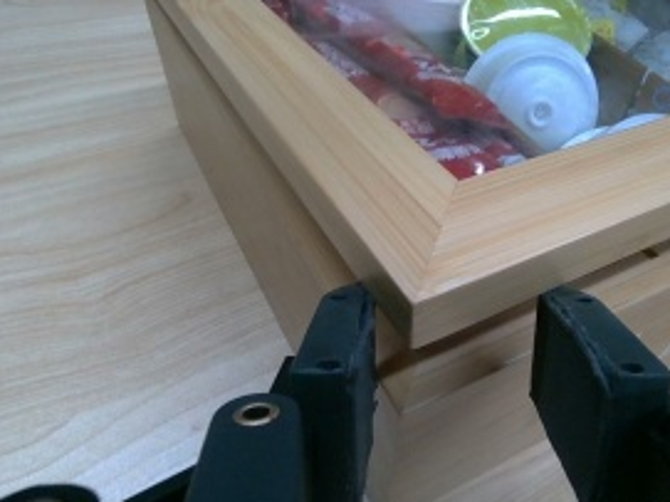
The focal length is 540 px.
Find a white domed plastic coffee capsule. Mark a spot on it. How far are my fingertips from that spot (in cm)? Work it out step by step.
Where the fingertips would meet: at (448, 332), depth ≈ 11.4 cm
White domed plastic coffee capsule: at (532, 72), depth ≈ 17.7 cm
Forward = object depth - fingertip depth = 17.7 - 11.4 = 6.3 cm
Right of the fingertips ≈ 3.3 cm
Down from the fingertips ≈ -8.2 cm
Total distance = √(forward² + right² + down²) = √(6.3² + 3.3² + (-8.2)²) = 10.9 cm
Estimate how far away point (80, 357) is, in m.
0.189
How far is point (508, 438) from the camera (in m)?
0.162
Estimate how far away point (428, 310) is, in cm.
8.2
